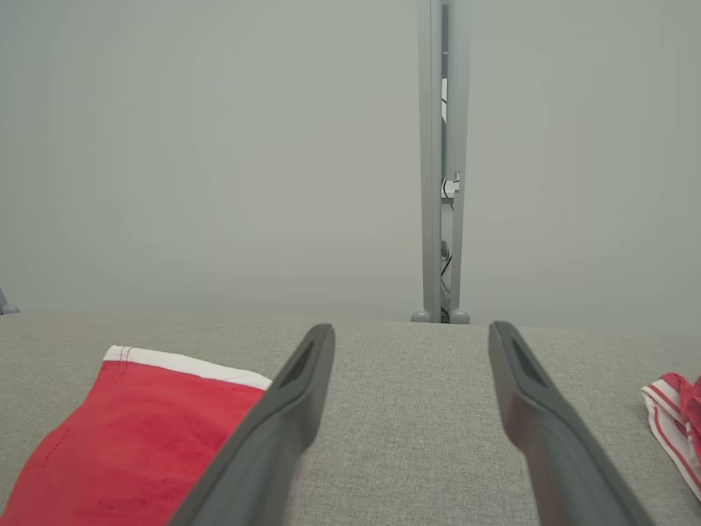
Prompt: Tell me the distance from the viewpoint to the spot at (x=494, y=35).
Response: around 0.574 metres

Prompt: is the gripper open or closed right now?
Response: it's open

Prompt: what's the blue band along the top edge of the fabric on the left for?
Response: the band is white, not blue

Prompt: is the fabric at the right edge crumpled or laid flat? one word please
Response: crumpled

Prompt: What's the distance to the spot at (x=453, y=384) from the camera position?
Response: around 0.317 metres

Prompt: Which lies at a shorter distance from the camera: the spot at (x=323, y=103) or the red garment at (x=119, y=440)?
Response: the red garment at (x=119, y=440)

